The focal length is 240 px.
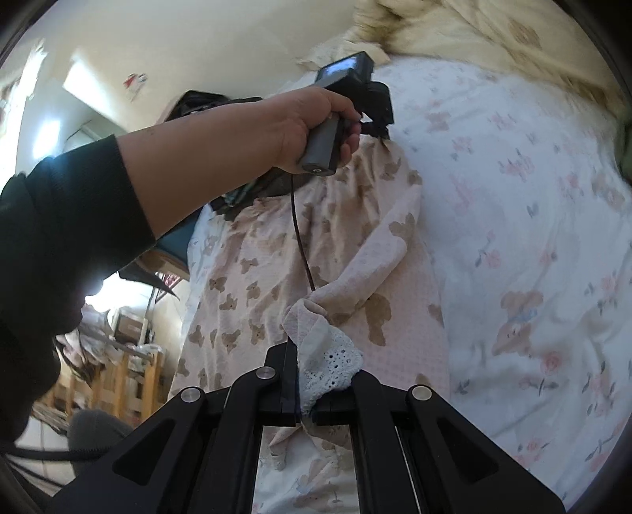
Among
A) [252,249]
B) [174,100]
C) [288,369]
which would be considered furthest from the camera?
[174,100]

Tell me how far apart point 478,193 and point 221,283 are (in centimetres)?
47.5

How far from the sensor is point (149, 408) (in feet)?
3.654

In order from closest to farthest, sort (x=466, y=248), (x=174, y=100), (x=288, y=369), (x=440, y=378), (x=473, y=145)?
(x=288, y=369), (x=440, y=378), (x=466, y=248), (x=473, y=145), (x=174, y=100)

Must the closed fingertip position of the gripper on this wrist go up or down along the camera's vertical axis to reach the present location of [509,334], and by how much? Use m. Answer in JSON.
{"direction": "down", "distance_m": 0.024}

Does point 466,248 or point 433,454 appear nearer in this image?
point 433,454

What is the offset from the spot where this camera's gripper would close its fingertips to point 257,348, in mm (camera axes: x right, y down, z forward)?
(-73, 86, 203)

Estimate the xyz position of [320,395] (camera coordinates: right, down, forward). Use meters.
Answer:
(0.005, 0.045, 0.075)

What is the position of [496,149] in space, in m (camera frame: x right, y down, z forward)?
(0.259, -0.158, 0.227)

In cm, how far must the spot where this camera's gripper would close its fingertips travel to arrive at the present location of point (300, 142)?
17.7

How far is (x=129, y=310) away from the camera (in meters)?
1.929

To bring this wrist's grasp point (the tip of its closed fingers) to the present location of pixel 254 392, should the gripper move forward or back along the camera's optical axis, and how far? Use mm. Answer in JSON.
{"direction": "back", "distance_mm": 59}

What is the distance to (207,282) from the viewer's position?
19.56 inches

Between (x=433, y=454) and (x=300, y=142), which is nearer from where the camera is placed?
(x=433, y=454)

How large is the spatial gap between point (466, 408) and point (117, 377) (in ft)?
6.344

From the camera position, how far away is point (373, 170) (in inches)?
13.70

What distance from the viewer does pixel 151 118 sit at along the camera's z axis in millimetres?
1184

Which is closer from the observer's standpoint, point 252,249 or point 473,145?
point 473,145

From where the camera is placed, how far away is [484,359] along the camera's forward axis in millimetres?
156

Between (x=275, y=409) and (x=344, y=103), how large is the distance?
0.280m

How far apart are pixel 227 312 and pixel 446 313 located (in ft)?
1.177

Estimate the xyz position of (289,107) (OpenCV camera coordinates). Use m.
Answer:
(-0.017, -0.149, 0.196)

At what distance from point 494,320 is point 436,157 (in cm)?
24.0

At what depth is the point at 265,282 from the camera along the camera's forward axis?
0.395 metres

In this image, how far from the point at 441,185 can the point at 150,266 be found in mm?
730

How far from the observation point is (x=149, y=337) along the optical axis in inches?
74.09

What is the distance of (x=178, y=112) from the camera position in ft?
3.565
